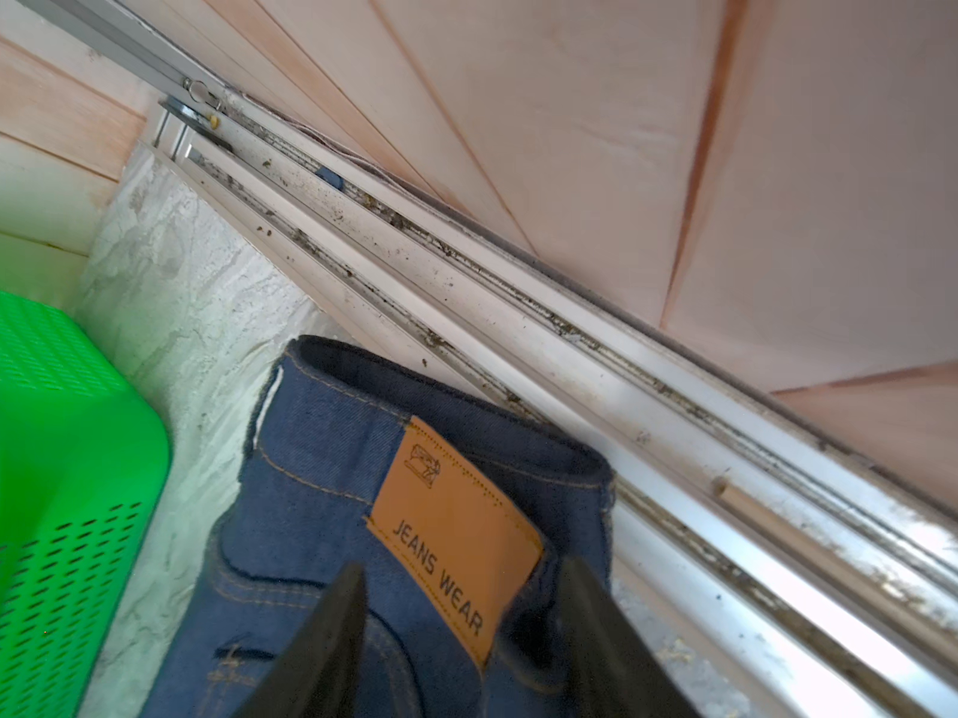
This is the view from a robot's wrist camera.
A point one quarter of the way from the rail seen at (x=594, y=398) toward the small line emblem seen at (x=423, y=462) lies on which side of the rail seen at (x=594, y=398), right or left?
left
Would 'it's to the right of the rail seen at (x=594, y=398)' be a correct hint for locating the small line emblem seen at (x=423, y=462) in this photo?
no
